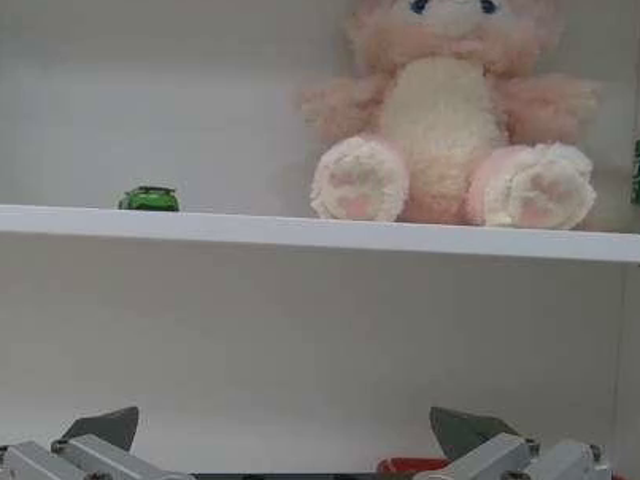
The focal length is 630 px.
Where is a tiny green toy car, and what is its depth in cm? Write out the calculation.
Position in the image: (158, 199)
Endpoints: (123, 198), (175, 198)
Apparent span = 175 - 123 = 52 px
Real span: about 4.1 cm
Distance from the camera = focal length * real span / apparent span = 630 * 4.1 / 52 = 49.7 cm
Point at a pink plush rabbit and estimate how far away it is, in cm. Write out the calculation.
Position in the image: (447, 132)
Endpoints: (333, 81), (595, 90)
Apparent span = sqrt((595 - 333)^2 + (90 - 81)^2) = 262 px
Real span: about 21.1 cm
Distance from the camera = focal length * real span / apparent span = 630 * 21.1 / 262 = 50.7 cm
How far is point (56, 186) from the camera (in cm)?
65.8
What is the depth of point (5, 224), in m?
0.42
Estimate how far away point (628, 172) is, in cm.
63.2
